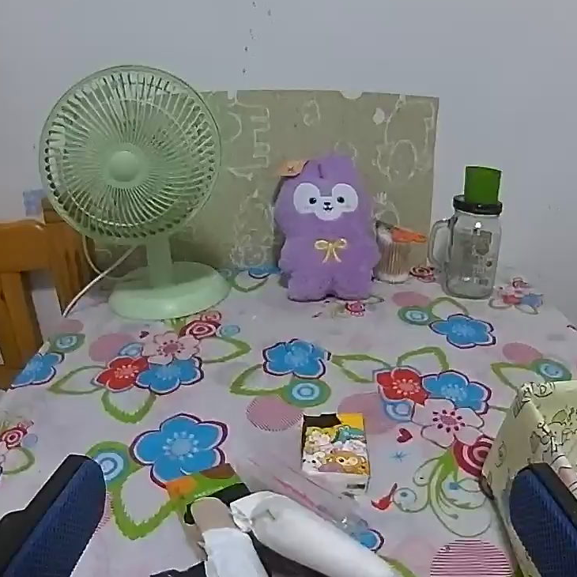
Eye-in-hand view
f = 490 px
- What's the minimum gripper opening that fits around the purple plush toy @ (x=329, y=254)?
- 127 mm
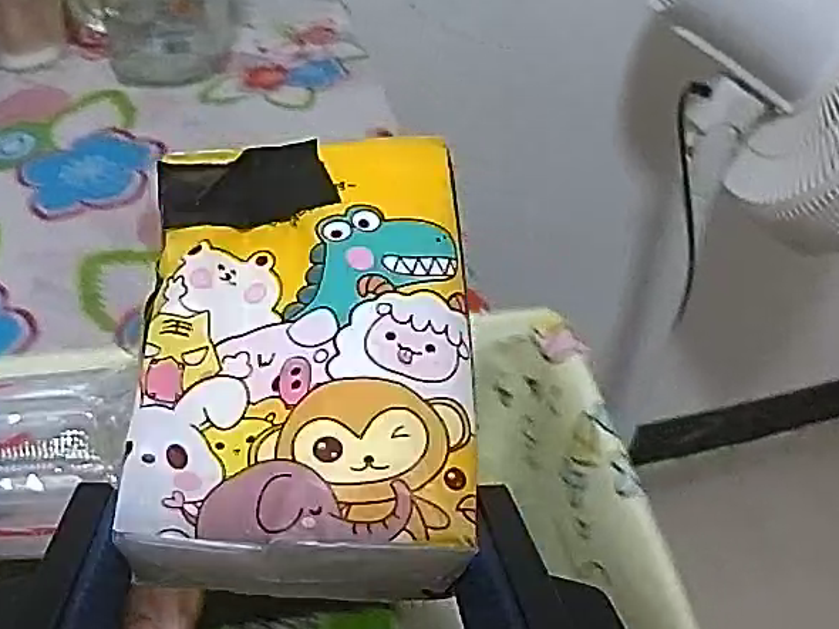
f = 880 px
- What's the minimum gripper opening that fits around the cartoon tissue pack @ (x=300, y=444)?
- 46 mm
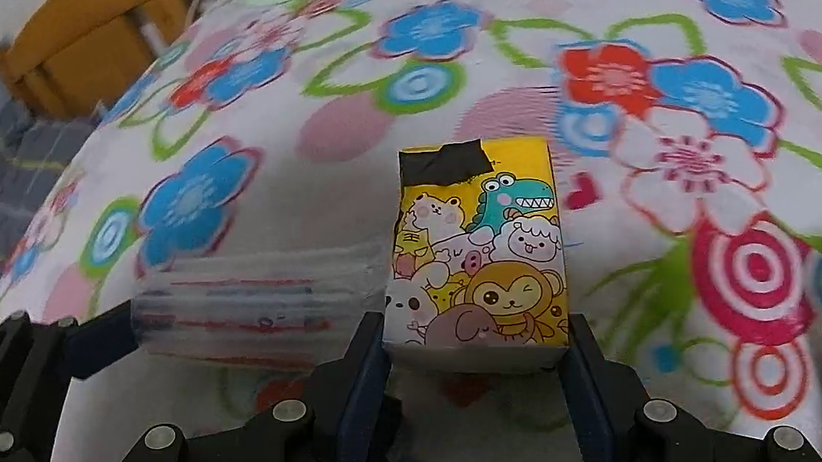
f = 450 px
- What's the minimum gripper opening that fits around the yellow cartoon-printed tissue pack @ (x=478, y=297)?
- 47 mm
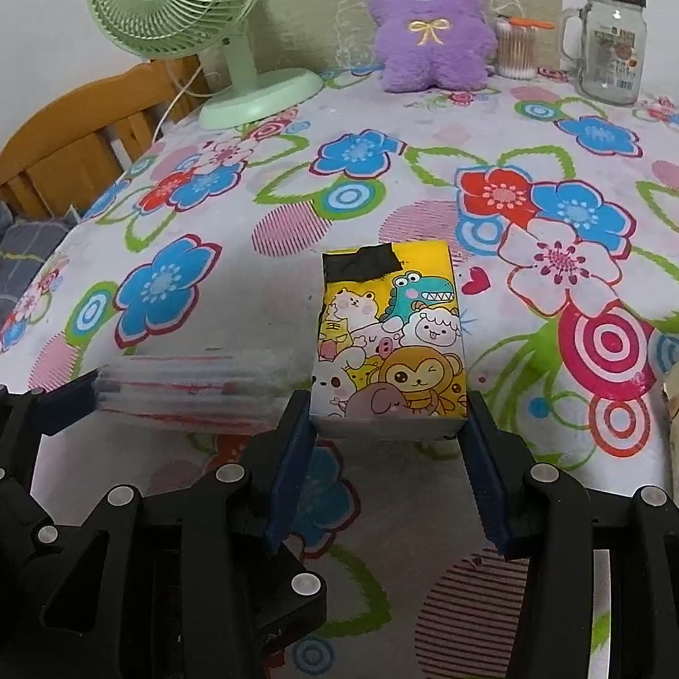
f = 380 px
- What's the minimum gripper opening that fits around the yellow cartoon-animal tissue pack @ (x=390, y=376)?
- 47 mm
